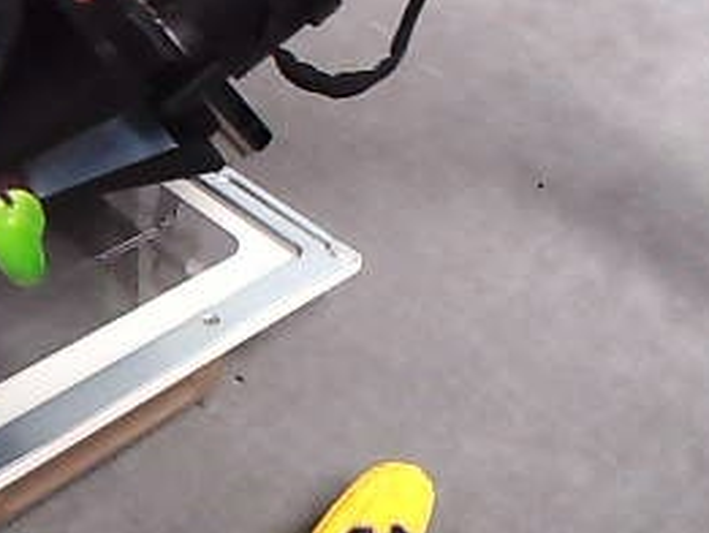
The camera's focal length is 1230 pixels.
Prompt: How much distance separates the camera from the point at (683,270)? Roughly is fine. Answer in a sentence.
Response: The point at (683,270) sits 68 cm from the camera.

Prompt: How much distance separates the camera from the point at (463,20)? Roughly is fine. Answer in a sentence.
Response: The point at (463,20) sits 85 cm from the camera.

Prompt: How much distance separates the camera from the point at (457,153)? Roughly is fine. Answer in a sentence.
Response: The point at (457,153) sits 73 cm from the camera.

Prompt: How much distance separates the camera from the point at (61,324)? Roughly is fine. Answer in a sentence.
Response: The point at (61,324) sits 57 cm from the camera.

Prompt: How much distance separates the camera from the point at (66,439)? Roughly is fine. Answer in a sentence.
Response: The point at (66,439) sits 45 cm from the camera.

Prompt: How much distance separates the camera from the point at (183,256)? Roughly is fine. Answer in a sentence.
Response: The point at (183,256) sits 61 cm from the camera.

